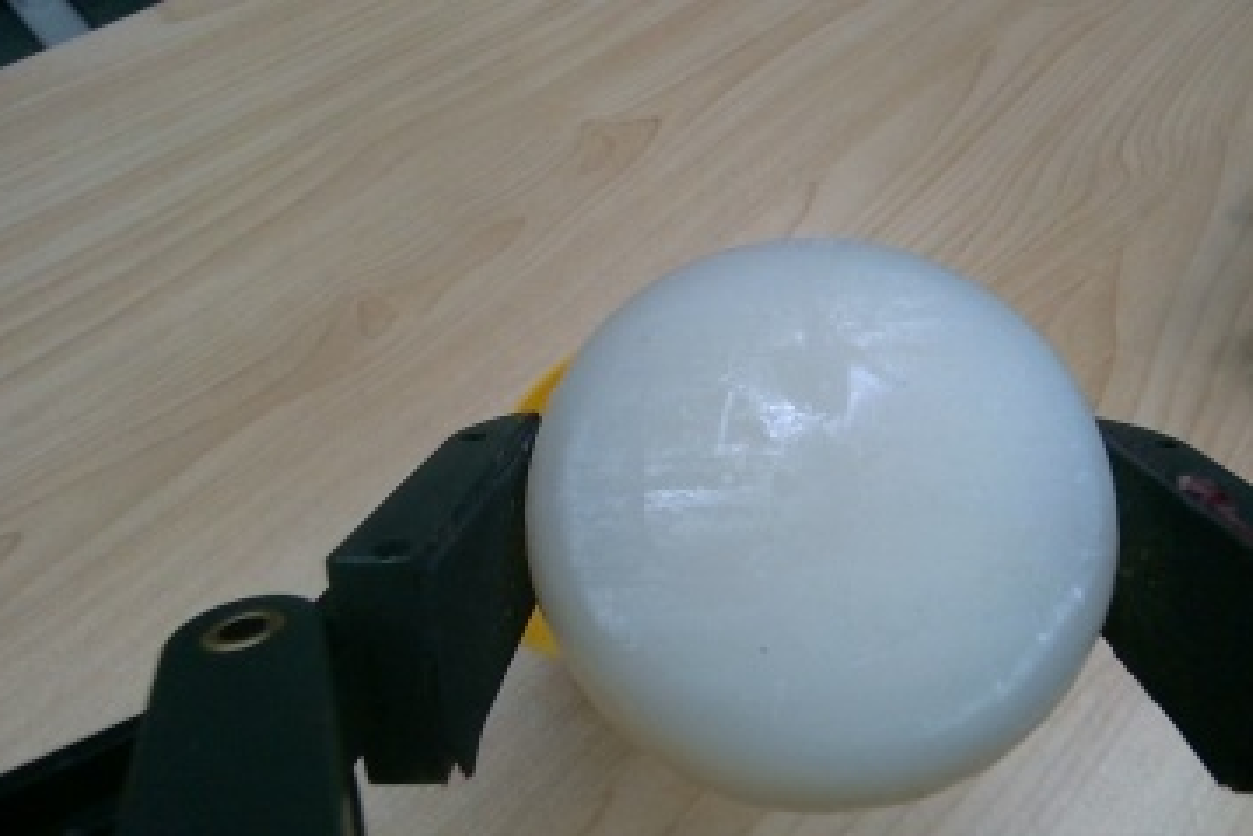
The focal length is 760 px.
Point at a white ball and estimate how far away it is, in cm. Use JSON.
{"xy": [820, 519], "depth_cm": 7.7}
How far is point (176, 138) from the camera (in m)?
0.265
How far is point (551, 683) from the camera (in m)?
0.190
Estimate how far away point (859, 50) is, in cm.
31.0
